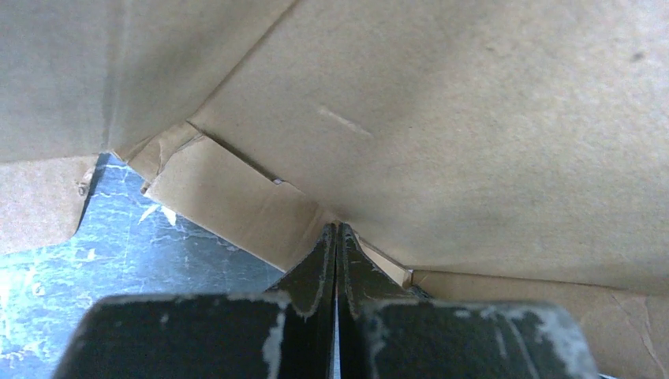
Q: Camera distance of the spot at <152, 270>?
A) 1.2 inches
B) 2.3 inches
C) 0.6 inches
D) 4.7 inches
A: D
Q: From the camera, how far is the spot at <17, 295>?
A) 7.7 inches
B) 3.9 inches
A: B
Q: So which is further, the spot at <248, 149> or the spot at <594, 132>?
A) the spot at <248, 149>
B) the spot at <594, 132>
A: A
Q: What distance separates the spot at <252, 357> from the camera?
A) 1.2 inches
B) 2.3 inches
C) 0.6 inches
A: A
